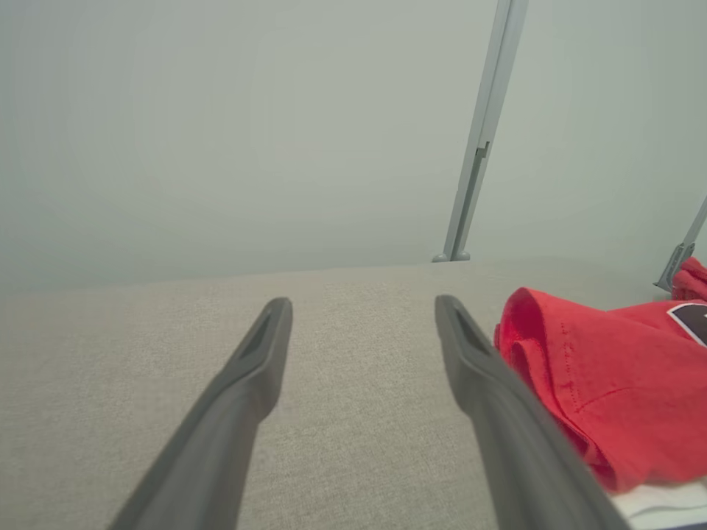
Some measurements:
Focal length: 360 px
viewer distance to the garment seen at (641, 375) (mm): 229
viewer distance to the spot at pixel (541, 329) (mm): 238
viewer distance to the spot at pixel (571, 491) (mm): 52
